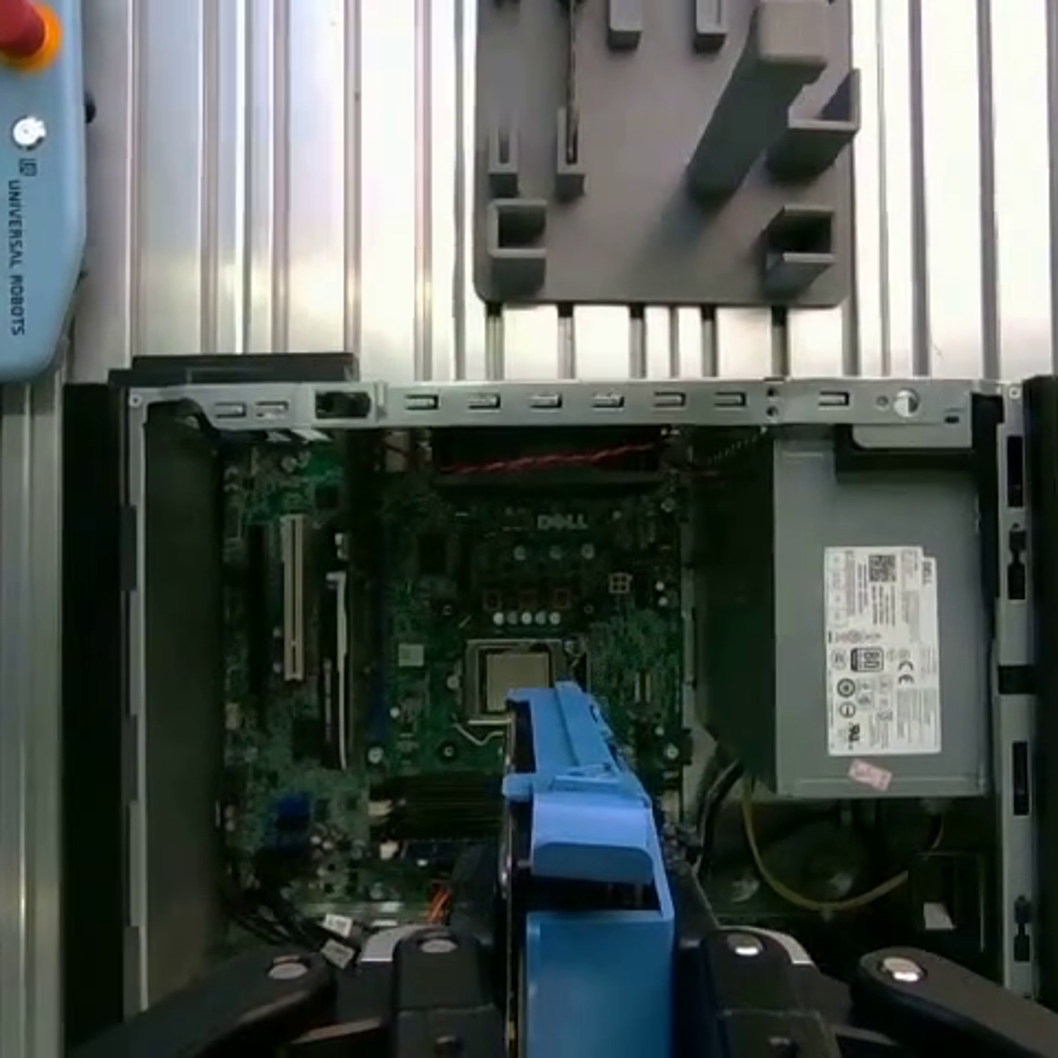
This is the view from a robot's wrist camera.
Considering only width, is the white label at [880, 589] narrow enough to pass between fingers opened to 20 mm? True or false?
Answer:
False.
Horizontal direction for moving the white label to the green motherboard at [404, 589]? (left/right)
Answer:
Left.
